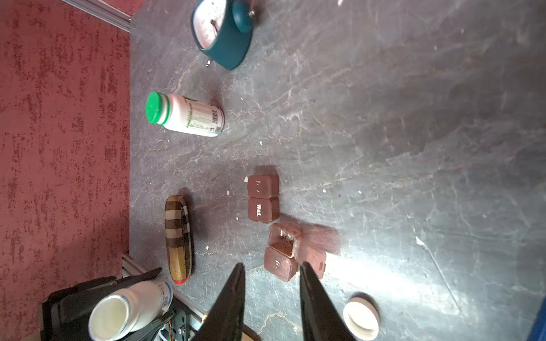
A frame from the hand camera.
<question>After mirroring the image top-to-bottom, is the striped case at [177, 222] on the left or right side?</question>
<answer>left</answer>
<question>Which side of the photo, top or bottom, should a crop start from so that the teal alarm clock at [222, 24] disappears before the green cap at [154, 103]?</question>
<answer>top</answer>
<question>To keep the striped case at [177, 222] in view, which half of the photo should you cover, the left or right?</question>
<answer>right</answer>
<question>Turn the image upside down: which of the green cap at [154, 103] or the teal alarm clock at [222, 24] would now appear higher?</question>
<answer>the green cap</answer>
